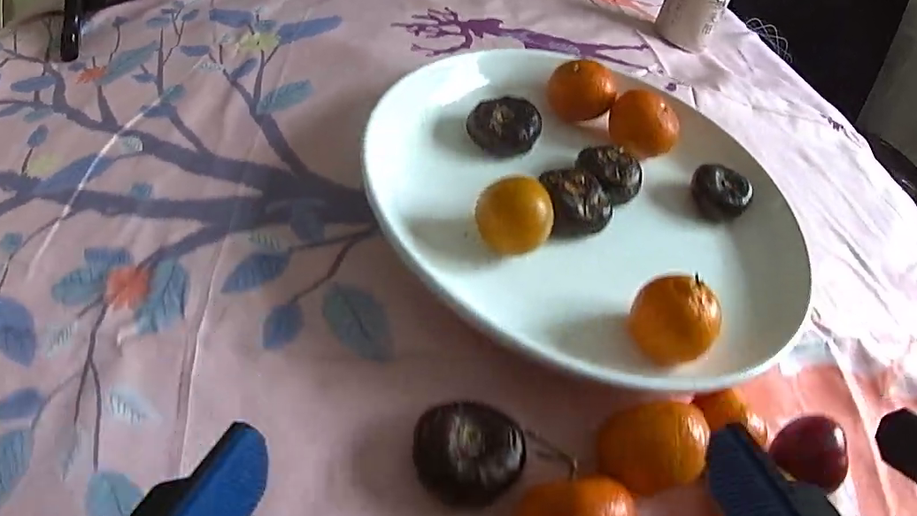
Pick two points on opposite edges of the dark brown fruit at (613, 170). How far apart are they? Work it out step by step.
Actual size ≈ 3.7 cm
Endpoints: (590, 147), (636, 194)
Size in pixels = √((636 − 590)² + (194 − 147)²) = 66 px
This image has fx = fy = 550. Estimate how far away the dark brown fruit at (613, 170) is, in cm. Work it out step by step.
Distance from the camera = focal length × actual size / size in pixels = 550 × 3.7 / 66 = 30.8 cm
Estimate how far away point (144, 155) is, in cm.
26.7
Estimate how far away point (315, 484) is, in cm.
17.8
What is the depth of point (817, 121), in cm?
45.6
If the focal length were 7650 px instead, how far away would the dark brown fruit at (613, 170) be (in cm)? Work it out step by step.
Distance from the camera = focal length × actual size / size in pixels = 7650 × 3.7 / 66 = 428.9 cm
